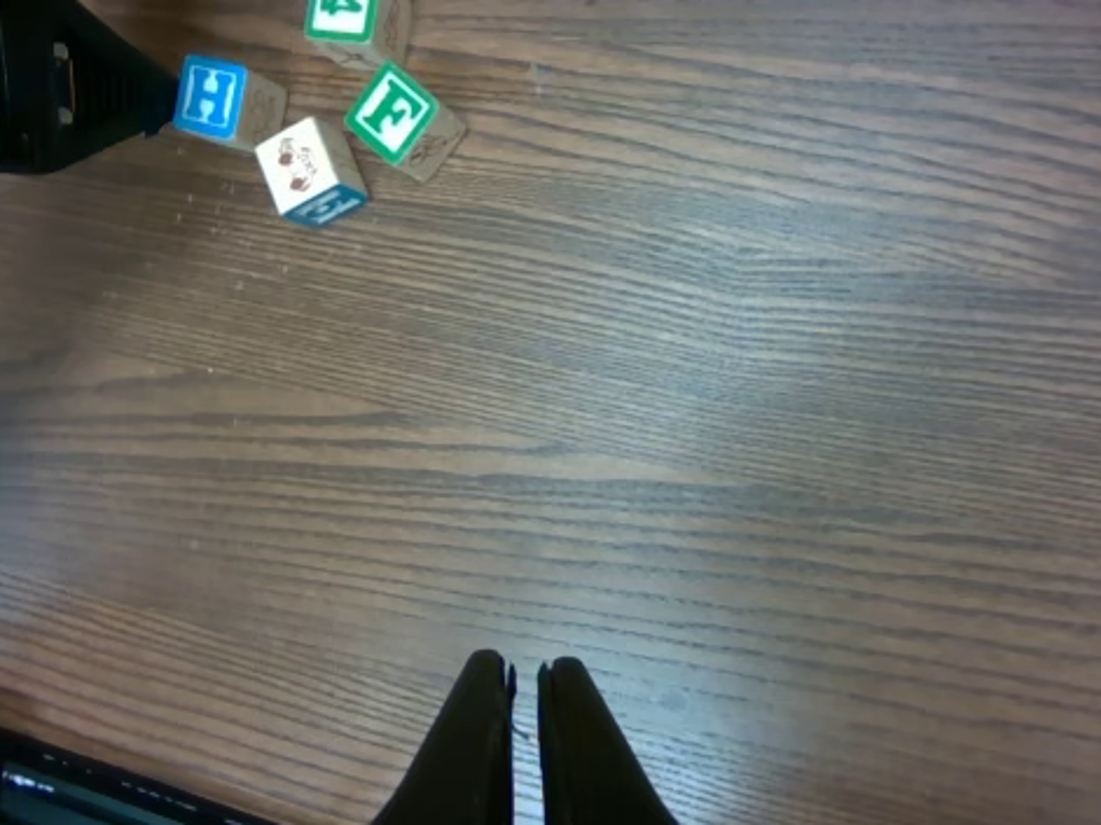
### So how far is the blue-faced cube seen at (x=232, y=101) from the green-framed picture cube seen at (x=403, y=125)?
7.2 centimeters

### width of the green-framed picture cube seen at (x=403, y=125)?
2.9 centimeters

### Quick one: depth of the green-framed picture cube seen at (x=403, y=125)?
29.2 centimeters

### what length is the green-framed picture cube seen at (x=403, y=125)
4.2 centimeters

